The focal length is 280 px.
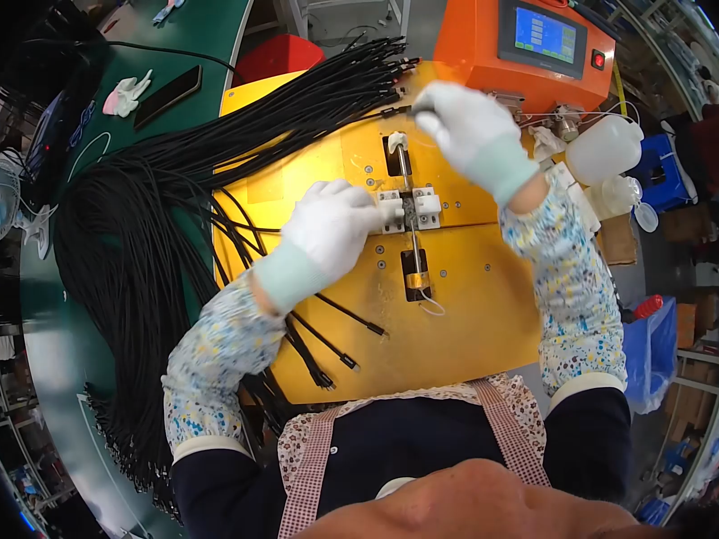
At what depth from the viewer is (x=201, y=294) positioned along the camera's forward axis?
326 mm

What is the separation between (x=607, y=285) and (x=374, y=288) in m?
0.263

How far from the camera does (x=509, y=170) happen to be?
0.182m

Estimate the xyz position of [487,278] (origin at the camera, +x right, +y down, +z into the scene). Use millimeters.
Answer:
(160, 10, 319)

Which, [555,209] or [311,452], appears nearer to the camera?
[555,209]

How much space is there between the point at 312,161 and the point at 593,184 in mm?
423

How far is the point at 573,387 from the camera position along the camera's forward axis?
0.586ft

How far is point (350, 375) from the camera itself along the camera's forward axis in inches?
12.28

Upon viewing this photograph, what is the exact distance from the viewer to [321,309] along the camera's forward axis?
0.320m

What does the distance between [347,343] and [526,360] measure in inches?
10.14

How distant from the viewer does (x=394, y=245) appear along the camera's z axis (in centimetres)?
32.0

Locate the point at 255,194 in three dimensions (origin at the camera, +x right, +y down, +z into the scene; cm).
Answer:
(-13.5, -9.7, 33.0)

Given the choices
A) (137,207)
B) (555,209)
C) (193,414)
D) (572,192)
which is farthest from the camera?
(137,207)

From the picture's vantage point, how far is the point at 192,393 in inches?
8.59

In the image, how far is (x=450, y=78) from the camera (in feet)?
1.080

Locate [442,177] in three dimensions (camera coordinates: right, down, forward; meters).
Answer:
(0.103, -0.116, 0.322)

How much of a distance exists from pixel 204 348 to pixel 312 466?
0.150 meters

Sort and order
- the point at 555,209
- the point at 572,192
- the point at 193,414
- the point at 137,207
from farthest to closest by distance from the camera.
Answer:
1. the point at 137,207
2. the point at 572,192
3. the point at 193,414
4. the point at 555,209

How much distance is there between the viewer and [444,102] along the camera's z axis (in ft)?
0.616

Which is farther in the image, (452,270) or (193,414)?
(452,270)

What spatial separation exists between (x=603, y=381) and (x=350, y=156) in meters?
0.379

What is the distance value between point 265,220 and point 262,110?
0.157m

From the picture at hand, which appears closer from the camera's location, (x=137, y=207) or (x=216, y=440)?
(x=216, y=440)
